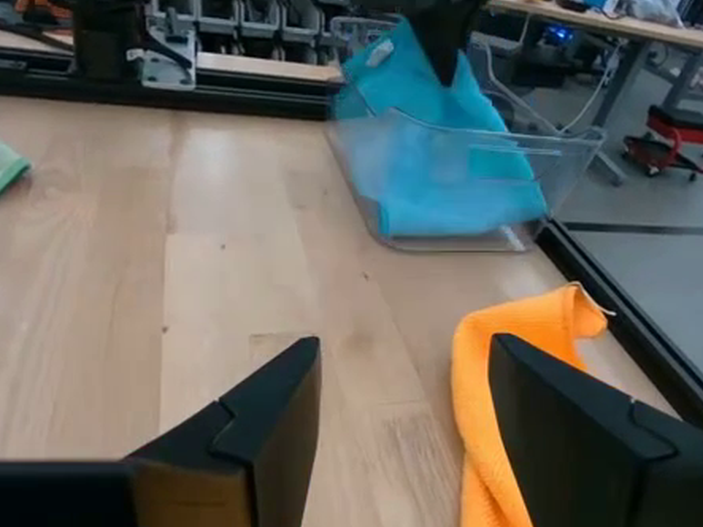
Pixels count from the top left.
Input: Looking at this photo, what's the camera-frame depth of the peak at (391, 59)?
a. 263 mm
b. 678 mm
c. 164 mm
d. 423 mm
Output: d
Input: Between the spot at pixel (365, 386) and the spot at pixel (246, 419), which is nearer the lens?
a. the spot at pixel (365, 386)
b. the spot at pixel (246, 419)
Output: b
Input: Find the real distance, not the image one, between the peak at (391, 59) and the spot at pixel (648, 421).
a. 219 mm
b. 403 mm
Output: b
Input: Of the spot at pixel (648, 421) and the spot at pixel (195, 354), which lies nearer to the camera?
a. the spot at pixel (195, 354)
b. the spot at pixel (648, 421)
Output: b
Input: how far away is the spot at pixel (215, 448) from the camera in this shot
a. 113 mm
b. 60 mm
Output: b
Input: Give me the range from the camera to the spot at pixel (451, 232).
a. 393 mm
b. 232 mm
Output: a
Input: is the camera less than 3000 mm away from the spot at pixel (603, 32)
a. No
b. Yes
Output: b
